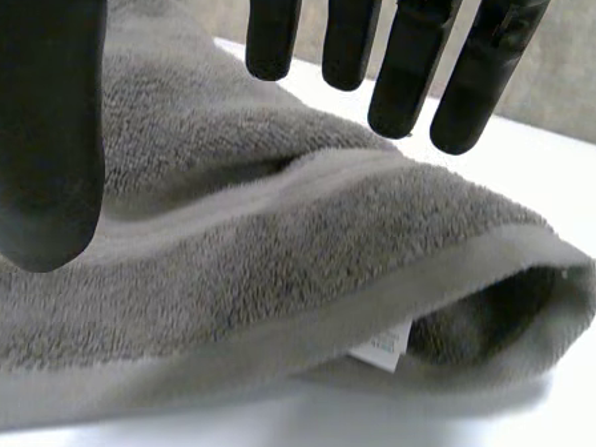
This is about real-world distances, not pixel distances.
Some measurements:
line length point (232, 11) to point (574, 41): 50.0 cm
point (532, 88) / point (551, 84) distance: 2.0 cm
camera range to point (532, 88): 64.0 cm
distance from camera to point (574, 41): 60.3 cm
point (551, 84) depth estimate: 62.9 cm
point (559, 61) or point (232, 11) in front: point (559, 61)
